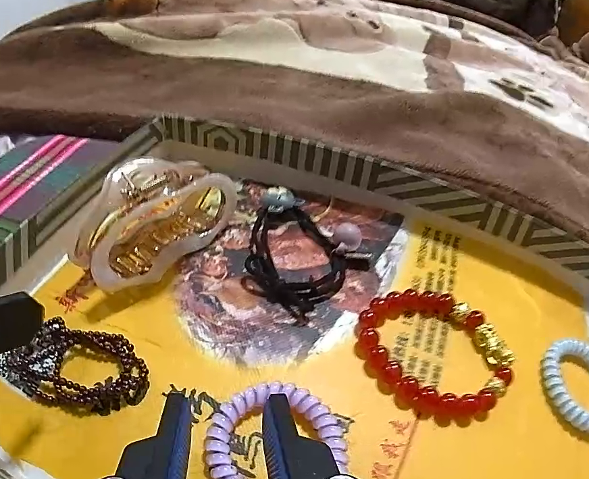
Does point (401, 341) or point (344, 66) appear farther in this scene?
point (344, 66)

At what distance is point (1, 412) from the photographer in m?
0.136

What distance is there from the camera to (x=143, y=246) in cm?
19.2

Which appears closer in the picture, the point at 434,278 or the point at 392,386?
the point at 392,386

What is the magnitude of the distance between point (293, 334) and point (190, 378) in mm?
50

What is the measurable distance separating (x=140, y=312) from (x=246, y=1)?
83.3 cm

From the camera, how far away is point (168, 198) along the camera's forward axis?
0.613ft

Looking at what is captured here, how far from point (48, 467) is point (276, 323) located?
11.7cm

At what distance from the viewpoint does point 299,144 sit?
253 mm

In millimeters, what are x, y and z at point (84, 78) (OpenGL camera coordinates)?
(-269, 229, -480)

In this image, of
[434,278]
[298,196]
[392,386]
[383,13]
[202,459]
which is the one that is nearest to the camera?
[202,459]

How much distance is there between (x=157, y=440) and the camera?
0.285 ft

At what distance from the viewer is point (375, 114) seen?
1.548 ft

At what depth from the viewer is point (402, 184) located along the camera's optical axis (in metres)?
0.242

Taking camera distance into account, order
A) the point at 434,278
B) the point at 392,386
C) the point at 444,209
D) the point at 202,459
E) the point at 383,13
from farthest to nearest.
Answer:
the point at 383,13 → the point at 444,209 → the point at 434,278 → the point at 392,386 → the point at 202,459

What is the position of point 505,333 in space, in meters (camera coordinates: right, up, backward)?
(0.113, -0.044, -0.195)

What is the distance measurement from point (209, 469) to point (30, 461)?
0.075 metres

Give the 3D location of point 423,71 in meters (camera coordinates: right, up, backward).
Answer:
(0.223, 0.286, -0.640)

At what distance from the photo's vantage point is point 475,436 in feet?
0.497

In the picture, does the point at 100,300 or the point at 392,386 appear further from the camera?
the point at 100,300

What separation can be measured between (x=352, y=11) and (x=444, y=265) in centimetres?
88.5

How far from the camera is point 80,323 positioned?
0.176m

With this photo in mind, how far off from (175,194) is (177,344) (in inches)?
2.75
